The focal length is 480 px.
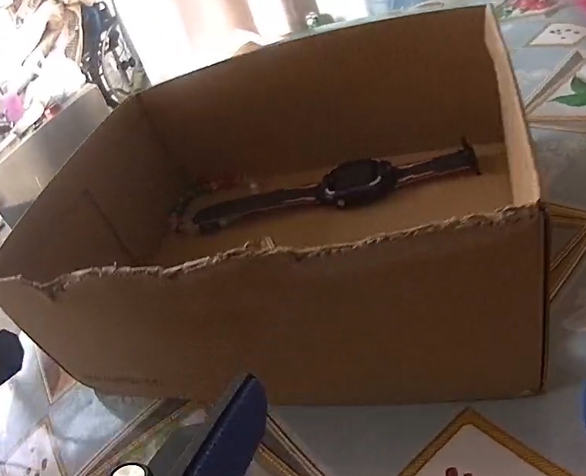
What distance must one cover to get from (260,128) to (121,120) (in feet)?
0.39

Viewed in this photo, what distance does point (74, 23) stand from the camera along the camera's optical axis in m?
1.85

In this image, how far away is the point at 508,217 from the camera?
12.1cm

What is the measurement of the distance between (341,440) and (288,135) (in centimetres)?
24.5

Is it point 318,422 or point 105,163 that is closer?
point 318,422

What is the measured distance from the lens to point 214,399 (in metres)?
0.25

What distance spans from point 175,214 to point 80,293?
8.90 inches

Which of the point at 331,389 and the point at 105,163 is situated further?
the point at 105,163

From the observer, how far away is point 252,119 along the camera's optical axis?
0.38 meters

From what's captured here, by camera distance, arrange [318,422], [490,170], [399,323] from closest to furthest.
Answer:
[399,323], [318,422], [490,170]

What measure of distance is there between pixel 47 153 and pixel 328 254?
1.64m

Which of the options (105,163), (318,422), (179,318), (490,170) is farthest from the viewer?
(105,163)

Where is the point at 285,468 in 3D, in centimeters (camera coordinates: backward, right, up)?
(-21.2, -0.9, -11.0)

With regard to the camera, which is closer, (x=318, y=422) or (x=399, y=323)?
(x=399, y=323)

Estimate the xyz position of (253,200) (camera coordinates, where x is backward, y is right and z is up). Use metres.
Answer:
(-0.377, -0.032, 0.030)

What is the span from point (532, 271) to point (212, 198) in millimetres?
325

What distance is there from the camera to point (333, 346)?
0.604 ft

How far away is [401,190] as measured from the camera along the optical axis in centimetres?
32.9

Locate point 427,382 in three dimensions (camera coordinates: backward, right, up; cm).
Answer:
(-19.1, 5.6, -6.2)

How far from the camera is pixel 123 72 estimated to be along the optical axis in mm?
2272

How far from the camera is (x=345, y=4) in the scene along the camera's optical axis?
2.13 meters

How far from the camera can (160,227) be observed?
0.41 m

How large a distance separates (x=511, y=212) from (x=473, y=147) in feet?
0.77
